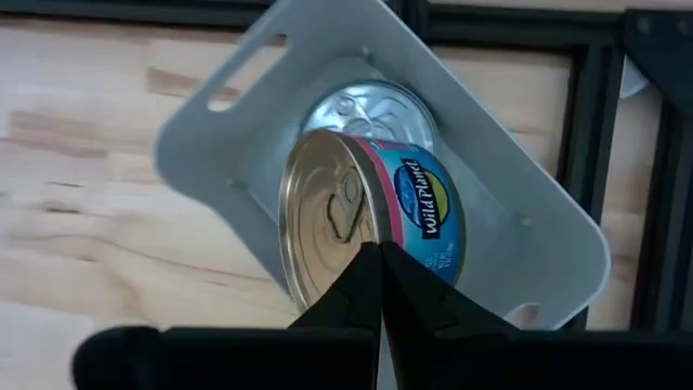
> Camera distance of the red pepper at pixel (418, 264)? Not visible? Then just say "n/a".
n/a
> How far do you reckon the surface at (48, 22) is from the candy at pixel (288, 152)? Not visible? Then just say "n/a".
n/a
